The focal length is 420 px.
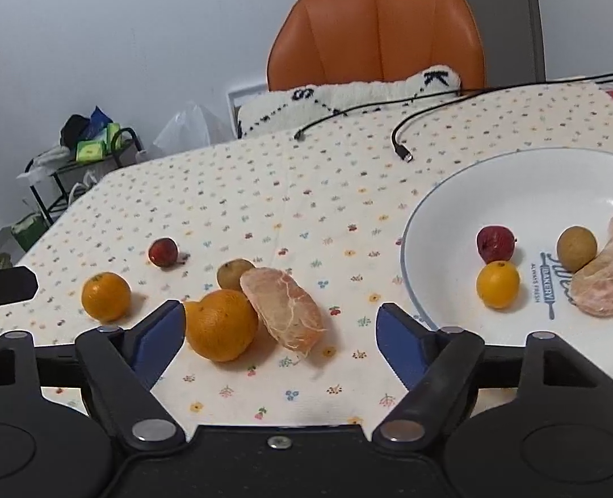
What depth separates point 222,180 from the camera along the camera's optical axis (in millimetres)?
470

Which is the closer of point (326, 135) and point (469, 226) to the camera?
point (469, 226)

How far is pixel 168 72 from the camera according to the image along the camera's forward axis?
1697 millimetres

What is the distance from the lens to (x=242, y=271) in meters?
0.286

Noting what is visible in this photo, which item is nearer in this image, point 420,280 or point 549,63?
point 420,280

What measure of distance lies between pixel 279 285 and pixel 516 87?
43.7 cm

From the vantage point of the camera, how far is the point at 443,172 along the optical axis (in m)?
0.362

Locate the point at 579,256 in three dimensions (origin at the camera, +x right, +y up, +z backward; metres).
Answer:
(0.159, -0.008, -0.211)

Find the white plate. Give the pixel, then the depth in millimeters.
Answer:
(455,201), 271 millimeters

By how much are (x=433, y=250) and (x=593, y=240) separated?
0.103 m

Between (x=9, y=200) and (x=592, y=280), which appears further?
(x=9, y=200)

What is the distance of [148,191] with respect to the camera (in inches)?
19.75

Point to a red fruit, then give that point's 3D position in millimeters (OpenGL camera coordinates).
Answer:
(496,244), at (114, 1, -237)

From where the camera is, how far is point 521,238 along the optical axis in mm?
259

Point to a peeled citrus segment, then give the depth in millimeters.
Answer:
(283, 308), 238 millimeters

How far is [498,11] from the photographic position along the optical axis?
1.408 metres

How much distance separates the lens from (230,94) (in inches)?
68.10

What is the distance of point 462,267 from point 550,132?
0.769 feet

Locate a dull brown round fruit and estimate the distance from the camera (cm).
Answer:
(232, 273), 28.5 cm

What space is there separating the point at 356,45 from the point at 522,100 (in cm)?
50.4

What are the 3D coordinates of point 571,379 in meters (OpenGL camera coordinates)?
(0.056, -0.028, -0.074)

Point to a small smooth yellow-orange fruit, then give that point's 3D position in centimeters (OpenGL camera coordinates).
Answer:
(498, 284), at (10.3, -2.1, -21.2)
